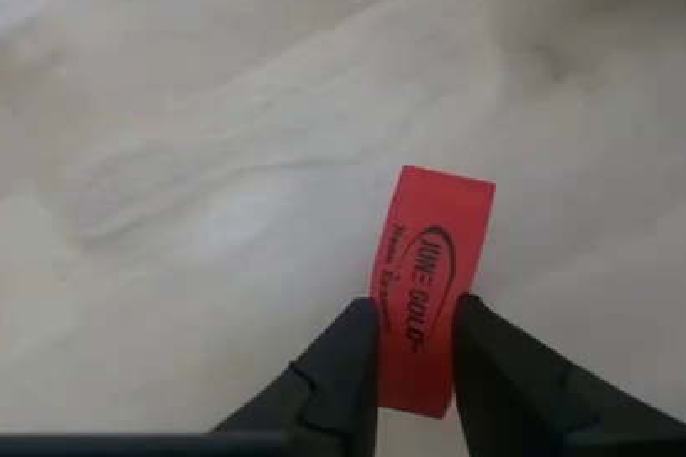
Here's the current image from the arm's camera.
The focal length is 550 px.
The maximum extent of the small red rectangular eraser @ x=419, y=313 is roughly 4.7 cm.
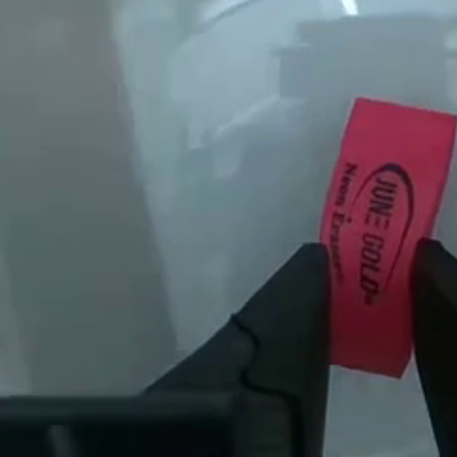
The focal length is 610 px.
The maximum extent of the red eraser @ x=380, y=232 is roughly 4.7 cm.
